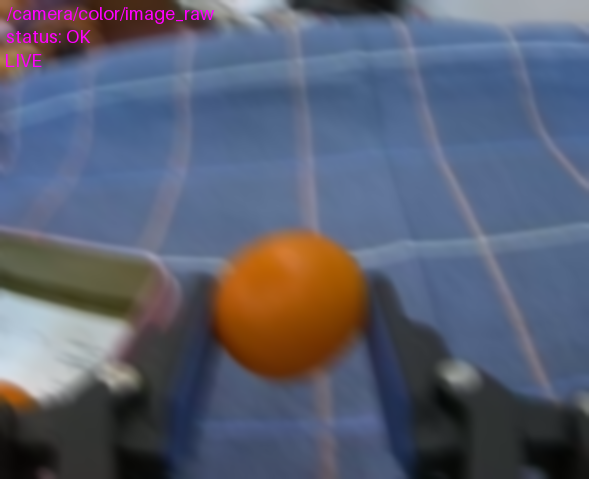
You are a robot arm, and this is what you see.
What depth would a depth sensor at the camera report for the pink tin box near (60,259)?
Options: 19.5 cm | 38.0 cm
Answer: 19.5 cm
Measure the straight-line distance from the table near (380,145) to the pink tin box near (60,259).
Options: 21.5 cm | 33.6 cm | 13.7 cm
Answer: 21.5 cm
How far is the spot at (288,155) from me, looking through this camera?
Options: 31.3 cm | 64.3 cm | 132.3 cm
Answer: 31.3 cm
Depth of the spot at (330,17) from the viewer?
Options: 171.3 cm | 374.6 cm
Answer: 171.3 cm
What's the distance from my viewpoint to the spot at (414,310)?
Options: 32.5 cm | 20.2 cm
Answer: 20.2 cm
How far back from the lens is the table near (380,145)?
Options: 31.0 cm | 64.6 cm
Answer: 31.0 cm
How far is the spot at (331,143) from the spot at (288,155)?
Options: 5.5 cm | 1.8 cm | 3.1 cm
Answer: 3.1 cm
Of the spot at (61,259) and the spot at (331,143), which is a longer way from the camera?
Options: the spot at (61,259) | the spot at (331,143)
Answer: the spot at (331,143)
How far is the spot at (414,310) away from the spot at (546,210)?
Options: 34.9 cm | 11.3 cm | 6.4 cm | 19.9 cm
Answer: 11.3 cm
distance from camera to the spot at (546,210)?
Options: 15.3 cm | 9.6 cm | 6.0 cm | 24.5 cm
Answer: 24.5 cm
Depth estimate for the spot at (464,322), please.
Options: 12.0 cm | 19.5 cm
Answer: 19.5 cm
